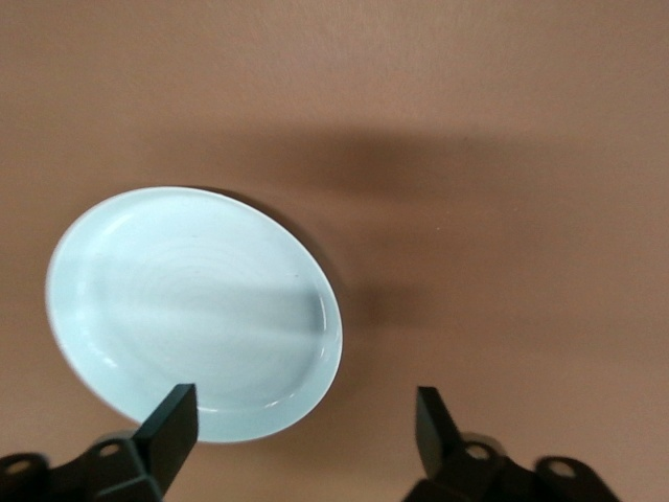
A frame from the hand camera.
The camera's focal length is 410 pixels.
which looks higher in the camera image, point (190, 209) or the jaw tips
Point (190, 209)
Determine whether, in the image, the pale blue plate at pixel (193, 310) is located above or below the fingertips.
Above
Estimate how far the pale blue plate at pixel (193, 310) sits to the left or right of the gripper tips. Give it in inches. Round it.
Left 3 in
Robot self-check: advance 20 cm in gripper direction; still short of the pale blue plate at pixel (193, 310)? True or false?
False
